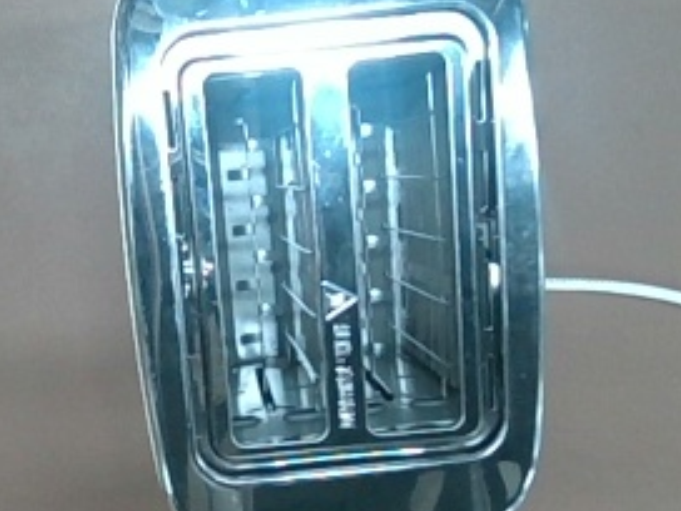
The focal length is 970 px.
What is the true 3D distance from point x=36, y=389 to point x=639, y=359? Measure in cm. -> 34 centimetres
How far is point x=43, y=374 from me, looking through this camera? Measure in cm. -> 53 centimetres
How much farther from the viewer is point x=36, y=389 than point x=216, y=98? Measure in cm. -> 16 centimetres
Say whether point x=499, y=324 sits closer to the lens than point x=639, y=359 does. Answer yes or no. -> yes
How far does the camera sit from point x=607, y=141? Measure in cm. -> 57 centimetres
What's the camera's distance to point x=589, y=472? Measure in cm. -> 58 centimetres
